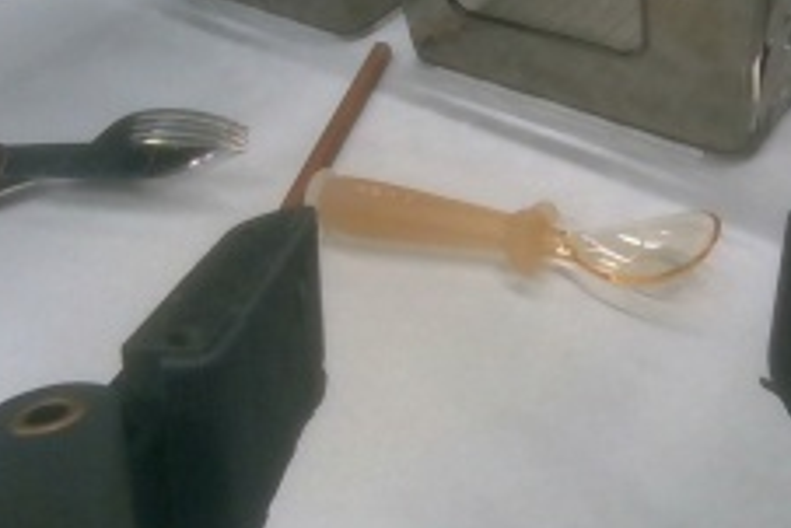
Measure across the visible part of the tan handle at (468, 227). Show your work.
Real size ≈ 8.0 cm
Opposite edges: (314, 205), (557, 241)
Size in pixels = sqrt((557 - 314)^2 + (241 - 205)^2) = 246 px
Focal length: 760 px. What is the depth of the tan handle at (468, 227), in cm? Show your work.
Distance = focal length * real size / size in pixels = 760 * 8.0 / 246 = 24.7 cm
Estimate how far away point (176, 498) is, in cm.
6.6
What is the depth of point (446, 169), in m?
0.268
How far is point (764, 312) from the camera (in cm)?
20.1
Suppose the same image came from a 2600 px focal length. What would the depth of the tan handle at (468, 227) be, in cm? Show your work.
Distance = focal length * real size / size in pixels = 2600 * 8.0 / 246 = 84.6 cm
